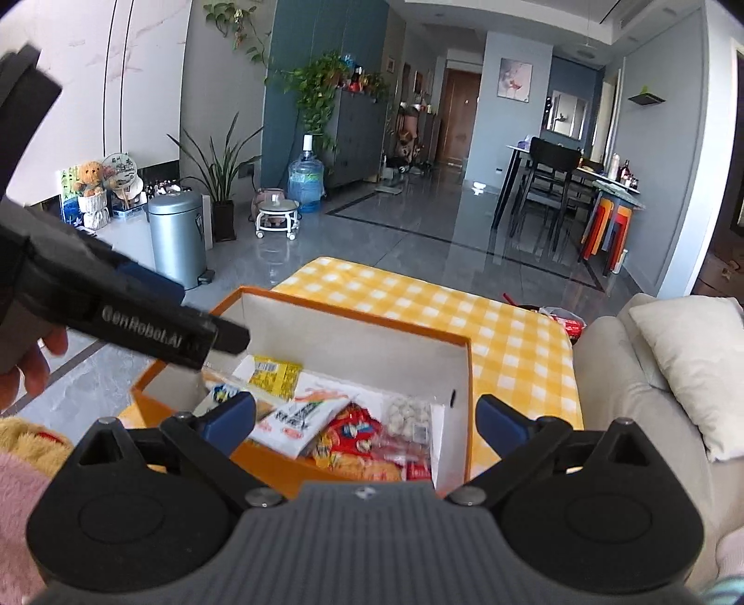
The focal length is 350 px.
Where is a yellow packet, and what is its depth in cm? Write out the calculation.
Position in the image: (275, 377)
Edge pixels: (253, 373), (297, 383)
Size in pixels = √((297 - 253)² + (383 - 373)²) = 45 px
Actual size ≈ 5.9 cm
Depth = focal length · actual size / size in pixels = 350 · 5.9 / 45 = 45.9 cm
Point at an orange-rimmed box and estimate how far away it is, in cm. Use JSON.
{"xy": [391, 356], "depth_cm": 42.4}
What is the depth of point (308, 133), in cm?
243.4
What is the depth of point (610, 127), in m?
2.881
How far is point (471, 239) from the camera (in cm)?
245.2
